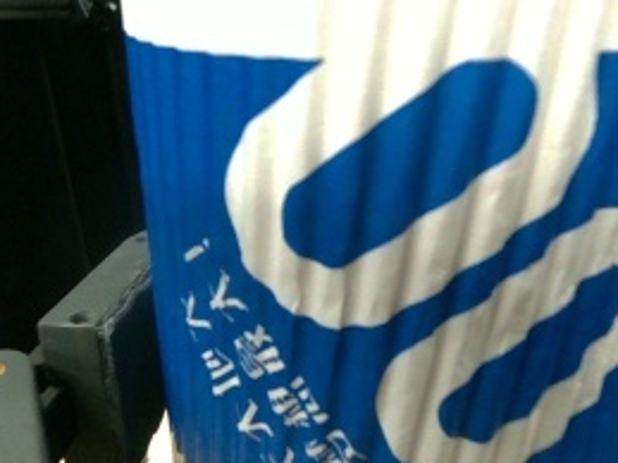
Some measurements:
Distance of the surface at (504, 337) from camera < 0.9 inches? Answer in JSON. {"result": false}
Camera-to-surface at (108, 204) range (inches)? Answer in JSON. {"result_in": 53.6}
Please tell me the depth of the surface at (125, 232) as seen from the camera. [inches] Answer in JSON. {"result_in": 55.7}
